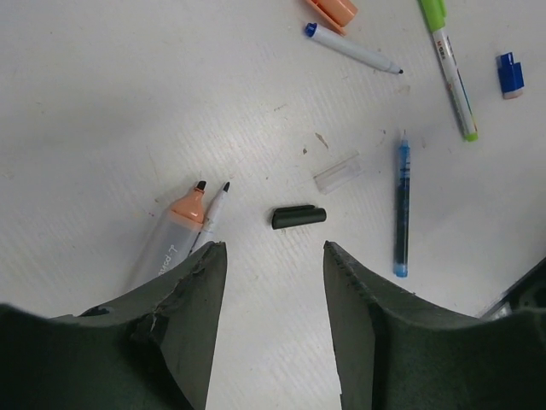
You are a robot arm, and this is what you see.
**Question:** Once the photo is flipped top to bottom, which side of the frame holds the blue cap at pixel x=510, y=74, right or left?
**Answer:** Right.

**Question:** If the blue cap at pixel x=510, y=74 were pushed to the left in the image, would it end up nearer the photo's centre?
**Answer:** Yes.

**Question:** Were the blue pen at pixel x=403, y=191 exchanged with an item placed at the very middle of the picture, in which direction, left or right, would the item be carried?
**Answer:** Right.

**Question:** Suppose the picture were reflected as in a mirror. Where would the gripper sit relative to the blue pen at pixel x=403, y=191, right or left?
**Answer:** Right.

